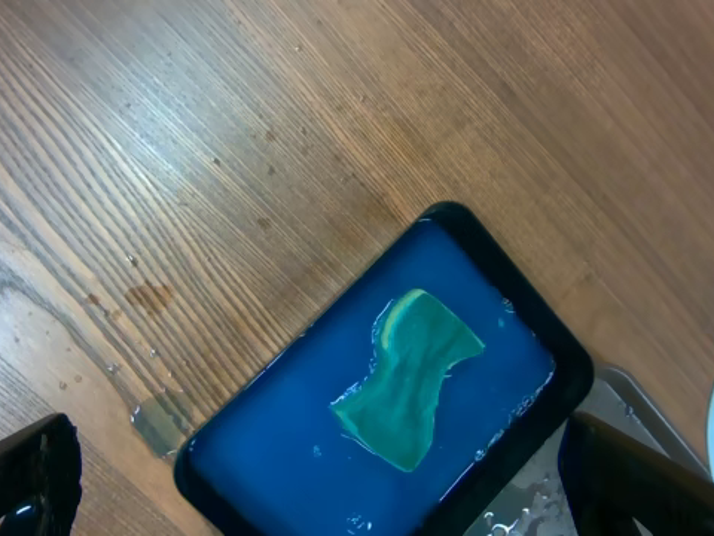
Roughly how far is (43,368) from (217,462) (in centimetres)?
13.5

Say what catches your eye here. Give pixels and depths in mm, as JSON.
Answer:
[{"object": "blue tray", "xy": [458, 219], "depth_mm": 362}, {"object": "green sponge", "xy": [411, 371], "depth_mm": 350}]

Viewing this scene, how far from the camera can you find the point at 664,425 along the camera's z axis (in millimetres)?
424

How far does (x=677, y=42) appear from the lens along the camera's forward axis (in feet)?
1.48

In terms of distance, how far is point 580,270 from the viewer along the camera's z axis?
419mm

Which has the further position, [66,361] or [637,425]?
[637,425]

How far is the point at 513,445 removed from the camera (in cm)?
37.4

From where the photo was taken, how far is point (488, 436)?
38.5 centimetres

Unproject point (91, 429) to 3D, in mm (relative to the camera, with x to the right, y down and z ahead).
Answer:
(-182, 111, 315)

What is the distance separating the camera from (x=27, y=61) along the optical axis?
0.31 meters

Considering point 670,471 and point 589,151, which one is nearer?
point 670,471

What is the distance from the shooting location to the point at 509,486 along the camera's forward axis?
393 mm

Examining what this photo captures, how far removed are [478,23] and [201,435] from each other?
38.5cm

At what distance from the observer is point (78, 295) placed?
12.41 inches

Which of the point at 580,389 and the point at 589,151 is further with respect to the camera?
the point at 589,151

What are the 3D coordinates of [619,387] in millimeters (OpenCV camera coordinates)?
(218, 100, 417)

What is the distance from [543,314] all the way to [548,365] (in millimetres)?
51

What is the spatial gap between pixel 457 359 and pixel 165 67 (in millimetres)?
297
